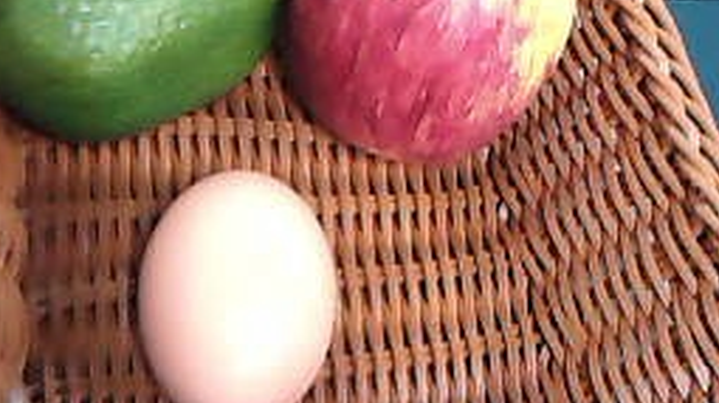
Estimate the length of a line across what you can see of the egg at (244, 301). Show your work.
Physical size ≈ 4.4 cm
Opposite edges: (139, 301), (339, 301)
Size in pixels = 339 - 139 = 200 px
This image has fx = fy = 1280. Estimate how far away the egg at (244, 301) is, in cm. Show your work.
Distance from the camera = focal length × physical size / size in pixels = 1280 × 4.4 / 200 = 28.2 cm
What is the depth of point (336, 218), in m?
0.34
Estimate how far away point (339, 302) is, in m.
0.32
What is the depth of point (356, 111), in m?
0.32
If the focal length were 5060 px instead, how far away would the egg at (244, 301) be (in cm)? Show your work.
Distance from the camera = focal length × physical size / size in pixels = 5060 × 4.4 / 200 = 111.3 cm
